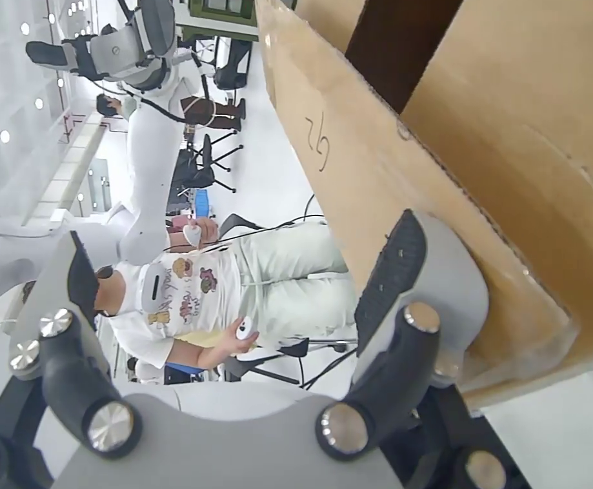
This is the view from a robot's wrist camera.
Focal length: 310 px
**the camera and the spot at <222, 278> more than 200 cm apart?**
No

